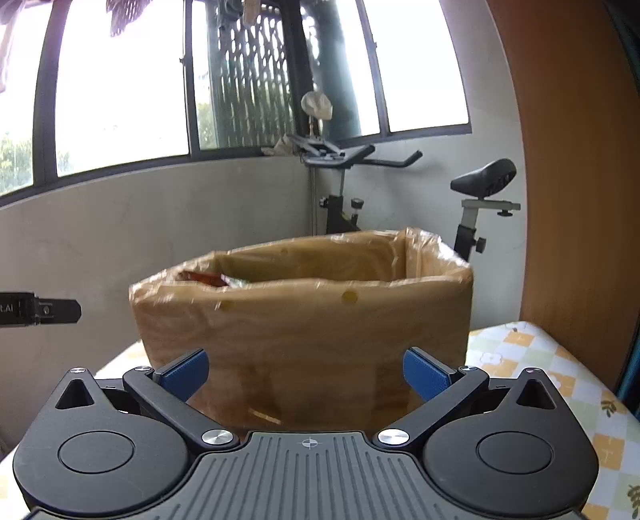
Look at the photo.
The yellow-checked floral cloth at (520, 360) vs the point at (282, 411): how much deeper into the scene is the first in inches?
Answer: 6.2
Which is further off, the point at (534, 315) or the point at (487, 84)?
Answer: point at (487, 84)
What's the distance to the point at (317, 161) from the camera position in inches?
Answer: 42.1
